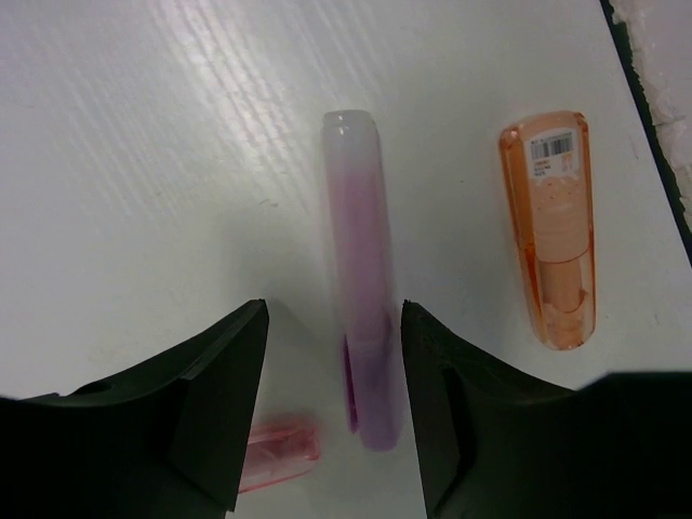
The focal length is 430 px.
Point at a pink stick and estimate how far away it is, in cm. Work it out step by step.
Position in the image: (276, 444)
Edges: (266, 421), (286, 479)
Size in pixels = √((286 - 266)² + (479 - 421)²) = 61 px
Real size ≈ 2.4 cm
Distance from the camera = focal length × real size / size in pixels = 430 × 2.4 / 61 = 16.9 cm
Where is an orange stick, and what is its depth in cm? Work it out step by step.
Position in the image: (546, 227)
Edges: (542, 114), (556, 349)
Size in pixels = √((556 - 542)² + (349 - 114)²) = 235 px
Real size ≈ 8.3 cm
Distance from the camera = focal length × real size / size in pixels = 430 × 8.3 / 235 = 15.2 cm
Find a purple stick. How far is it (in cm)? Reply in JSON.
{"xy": [361, 281], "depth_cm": 14.8}
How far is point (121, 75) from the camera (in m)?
0.14
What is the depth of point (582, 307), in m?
0.15
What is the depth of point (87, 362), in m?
0.16
